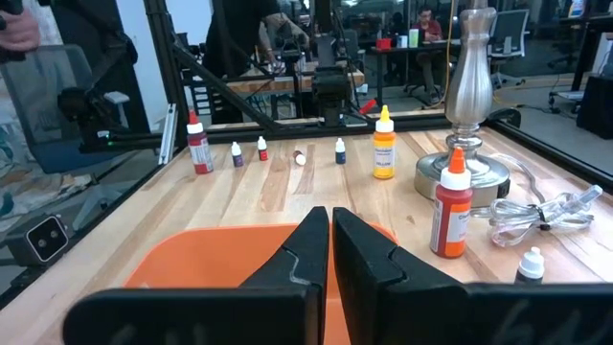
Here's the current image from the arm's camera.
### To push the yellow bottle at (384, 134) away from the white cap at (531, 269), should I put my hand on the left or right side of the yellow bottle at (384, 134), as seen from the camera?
right

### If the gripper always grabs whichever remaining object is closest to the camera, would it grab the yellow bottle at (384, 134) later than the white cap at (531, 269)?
yes

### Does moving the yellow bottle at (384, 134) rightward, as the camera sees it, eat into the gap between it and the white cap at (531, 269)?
yes

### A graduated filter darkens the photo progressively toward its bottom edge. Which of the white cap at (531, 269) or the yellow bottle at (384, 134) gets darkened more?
the white cap

